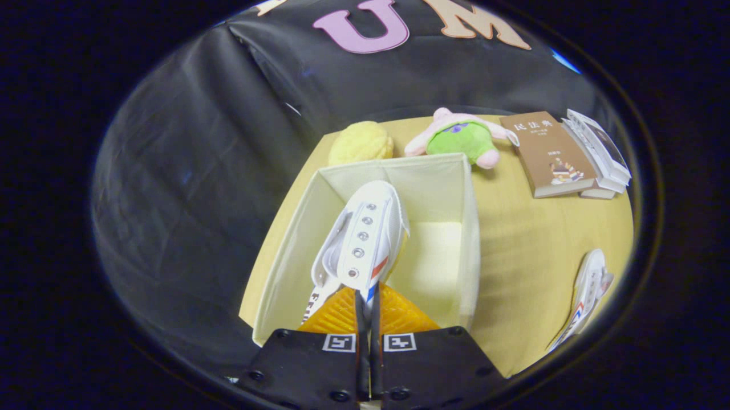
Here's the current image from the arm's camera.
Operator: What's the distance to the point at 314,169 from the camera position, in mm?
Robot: 576mm
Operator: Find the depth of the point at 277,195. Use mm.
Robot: 697mm
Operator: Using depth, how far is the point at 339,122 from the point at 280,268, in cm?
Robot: 78.4cm
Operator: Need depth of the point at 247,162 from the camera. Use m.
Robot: 0.559m
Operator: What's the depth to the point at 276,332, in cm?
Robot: 6.3cm
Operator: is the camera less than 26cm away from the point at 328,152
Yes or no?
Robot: no
